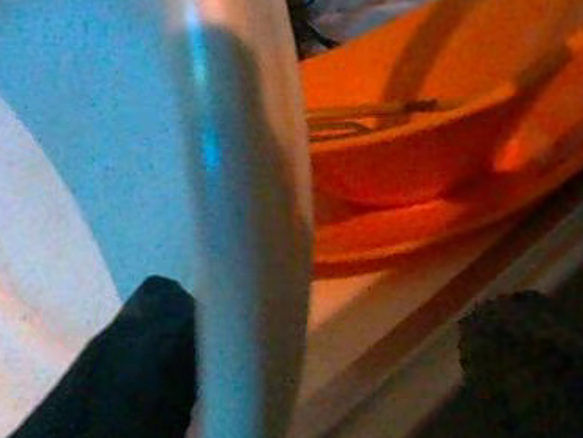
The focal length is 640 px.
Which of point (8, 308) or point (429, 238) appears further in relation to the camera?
point (429, 238)

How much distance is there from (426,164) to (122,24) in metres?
0.17

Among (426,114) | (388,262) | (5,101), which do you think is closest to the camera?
(5,101)

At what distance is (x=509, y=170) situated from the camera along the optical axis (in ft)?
0.90

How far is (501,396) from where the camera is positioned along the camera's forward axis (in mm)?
83

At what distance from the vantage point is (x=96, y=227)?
12.4 cm

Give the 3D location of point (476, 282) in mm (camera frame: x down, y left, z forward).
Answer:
(24, -70, 240)

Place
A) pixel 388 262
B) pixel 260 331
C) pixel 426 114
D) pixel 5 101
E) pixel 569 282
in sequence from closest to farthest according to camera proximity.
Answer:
pixel 260 331 → pixel 5 101 → pixel 569 282 → pixel 388 262 → pixel 426 114

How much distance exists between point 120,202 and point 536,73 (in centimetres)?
18.1

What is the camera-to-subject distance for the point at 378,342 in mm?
230

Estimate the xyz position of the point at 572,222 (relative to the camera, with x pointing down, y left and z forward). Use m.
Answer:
(0.002, -0.112, 0.251)

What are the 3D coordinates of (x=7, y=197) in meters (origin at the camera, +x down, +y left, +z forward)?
(-0.005, 0.062, 0.136)

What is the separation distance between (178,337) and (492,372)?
0.144ft

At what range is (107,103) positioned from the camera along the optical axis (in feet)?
0.39

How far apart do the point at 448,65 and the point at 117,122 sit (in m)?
0.28

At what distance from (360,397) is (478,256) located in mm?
83

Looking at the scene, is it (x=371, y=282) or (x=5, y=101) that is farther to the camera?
(x=371, y=282)

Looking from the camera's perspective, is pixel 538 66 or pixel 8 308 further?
pixel 538 66

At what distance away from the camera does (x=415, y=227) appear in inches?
10.71

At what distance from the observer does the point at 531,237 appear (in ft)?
0.82

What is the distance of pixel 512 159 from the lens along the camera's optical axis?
0.906 feet

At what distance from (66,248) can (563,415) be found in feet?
0.33

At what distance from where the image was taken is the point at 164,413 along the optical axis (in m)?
0.07
